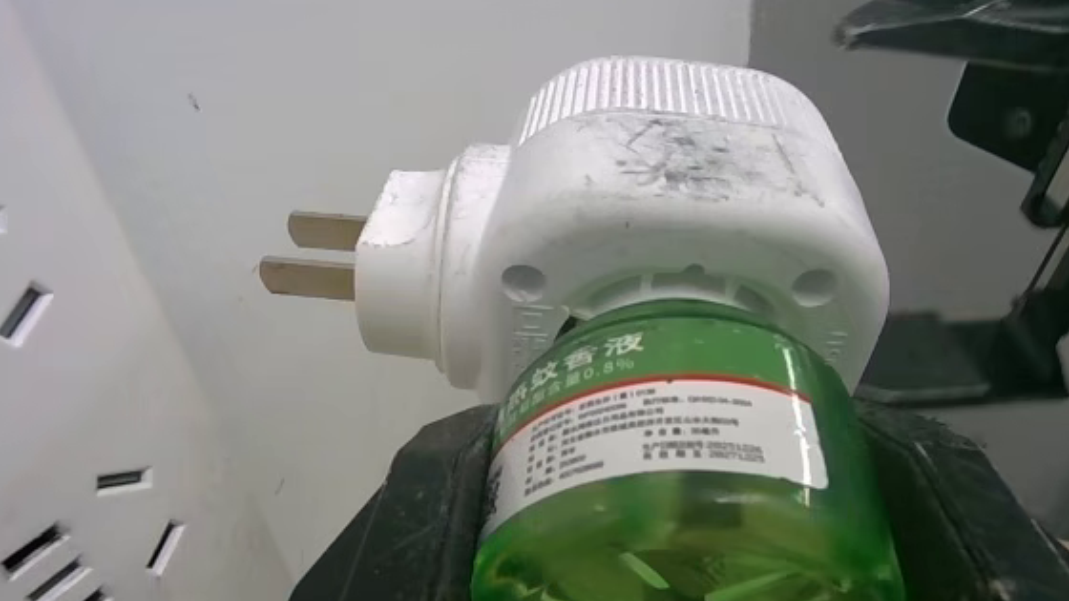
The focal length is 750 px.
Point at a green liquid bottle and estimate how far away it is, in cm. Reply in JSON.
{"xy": [686, 561], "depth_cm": 6.5}
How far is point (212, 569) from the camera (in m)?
0.180
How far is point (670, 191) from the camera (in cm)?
8.2
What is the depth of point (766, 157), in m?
0.088
